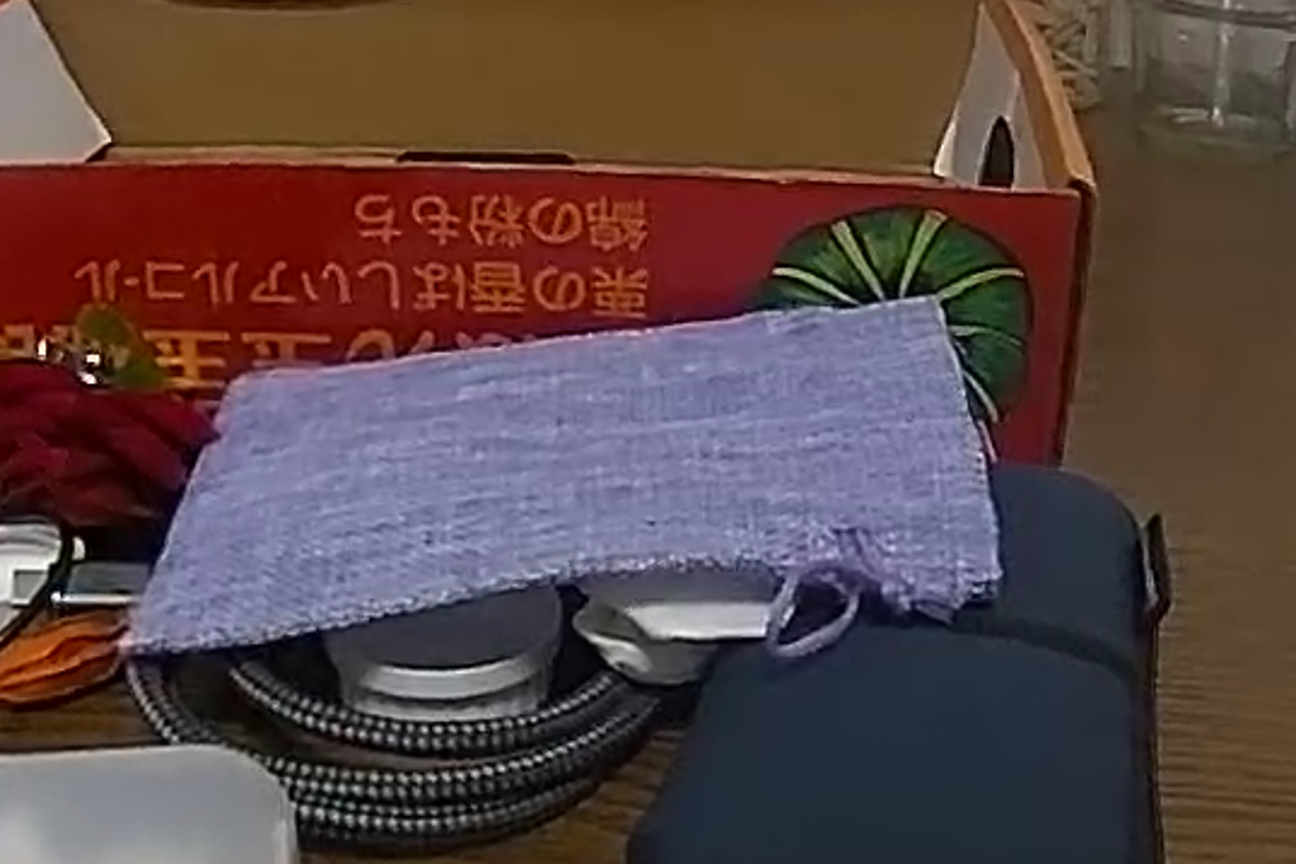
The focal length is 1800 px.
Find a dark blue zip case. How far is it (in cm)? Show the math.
Position in the image: (920, 800)
Edge pixels: (669, 769), (1156, 776)
Size in the image = sqrt((1156 - 669)**2 + (776 - 769)**2) = 487 px
Actual size ~ 7.1 cm
Distance = focal length * actual size / size in the image = 1800 * 7.1 / 487 = 26.2 cm
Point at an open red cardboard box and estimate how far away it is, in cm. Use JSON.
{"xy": [377, 269], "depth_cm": 36.8}
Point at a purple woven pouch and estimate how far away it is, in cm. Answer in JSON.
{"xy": [594, 462], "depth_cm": 30.3}
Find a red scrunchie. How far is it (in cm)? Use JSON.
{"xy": [100, 450], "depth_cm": 34.5}
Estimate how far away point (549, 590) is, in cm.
30.7
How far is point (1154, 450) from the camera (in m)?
0.399
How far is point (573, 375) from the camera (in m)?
0.335
